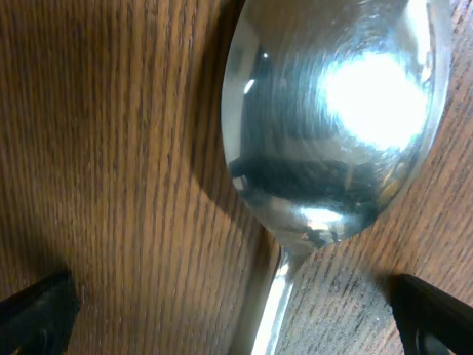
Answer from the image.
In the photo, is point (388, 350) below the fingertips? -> Yes.
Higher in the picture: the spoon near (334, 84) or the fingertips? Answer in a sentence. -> In the picture, the spoon near (334, 84) appears higher than the fingertips.
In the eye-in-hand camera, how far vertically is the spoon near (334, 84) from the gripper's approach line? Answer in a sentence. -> The end-effector-frame vertical offset from the gripper line to the spoon comes out to 0.060 m up.
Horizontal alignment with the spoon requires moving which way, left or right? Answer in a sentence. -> Compared with the jaws, the spoon is off to the right.
